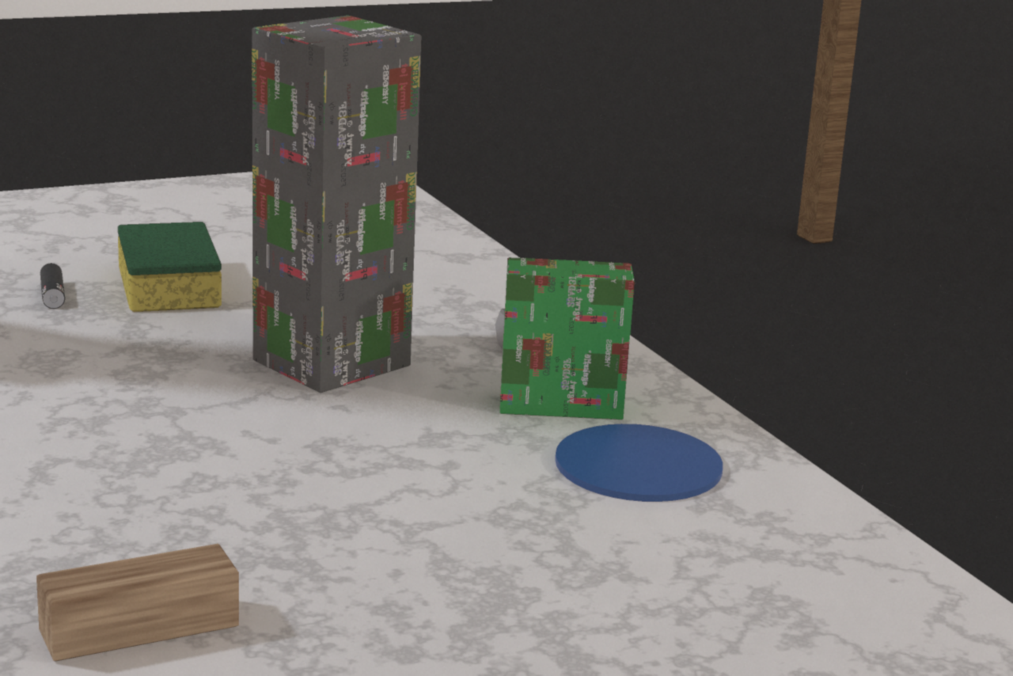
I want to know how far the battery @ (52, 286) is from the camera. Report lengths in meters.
about 1.14 metres
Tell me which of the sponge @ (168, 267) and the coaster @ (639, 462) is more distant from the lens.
the sponge
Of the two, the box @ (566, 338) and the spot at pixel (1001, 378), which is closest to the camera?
the box @ (566, 338)
